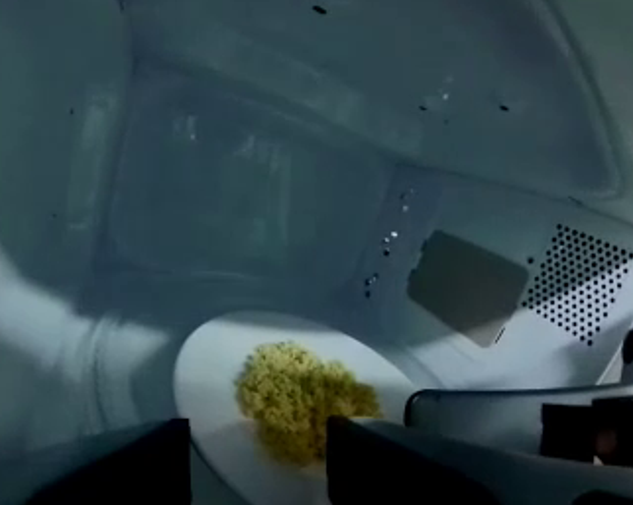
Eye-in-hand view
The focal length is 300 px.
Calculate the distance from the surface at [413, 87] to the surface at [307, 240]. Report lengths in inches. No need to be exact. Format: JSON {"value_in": 7}
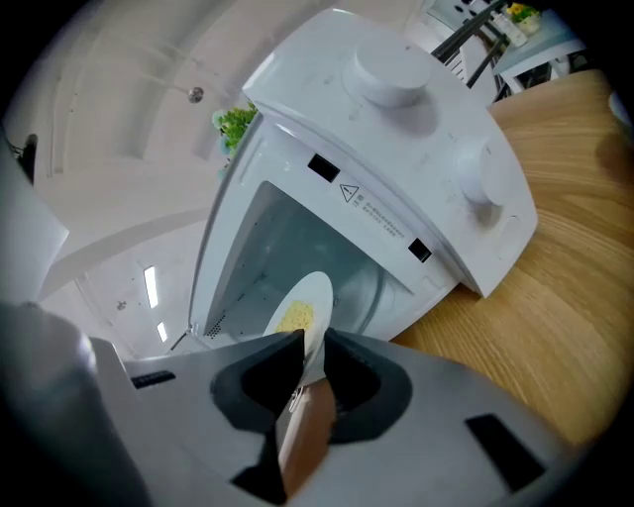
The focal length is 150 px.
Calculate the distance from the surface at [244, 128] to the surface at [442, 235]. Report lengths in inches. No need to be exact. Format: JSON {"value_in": 12}
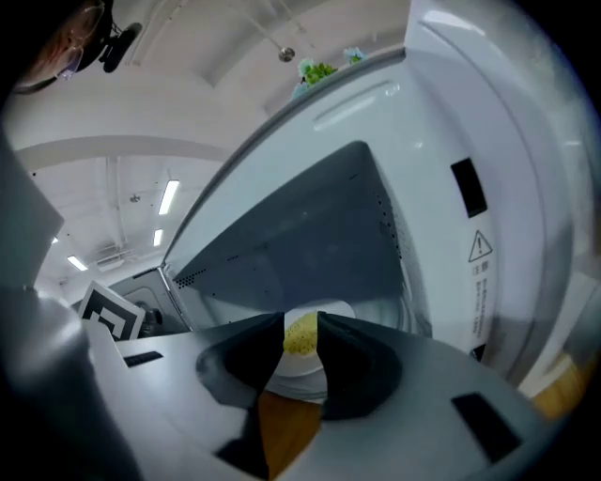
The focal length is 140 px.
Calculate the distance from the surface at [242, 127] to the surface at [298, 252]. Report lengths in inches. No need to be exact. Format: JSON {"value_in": 92}
